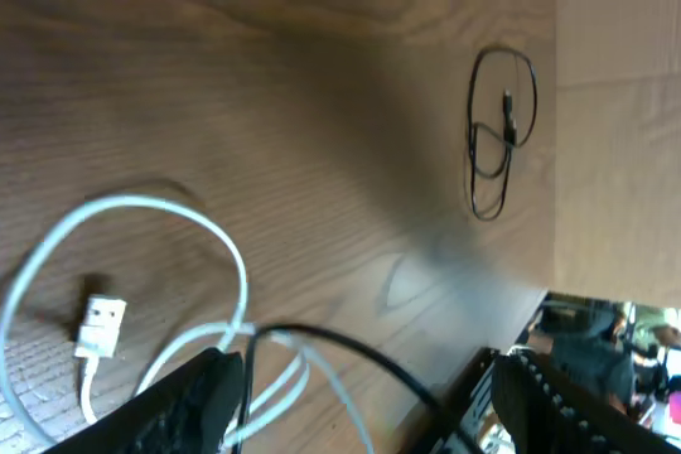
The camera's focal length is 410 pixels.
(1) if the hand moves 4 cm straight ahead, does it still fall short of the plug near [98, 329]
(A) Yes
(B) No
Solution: A
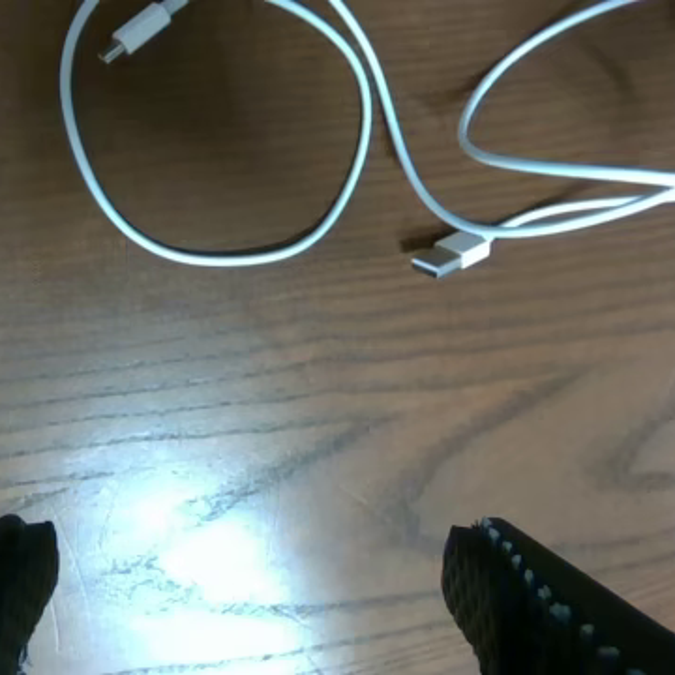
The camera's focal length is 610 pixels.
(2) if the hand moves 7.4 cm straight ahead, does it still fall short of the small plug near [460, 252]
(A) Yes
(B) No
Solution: A
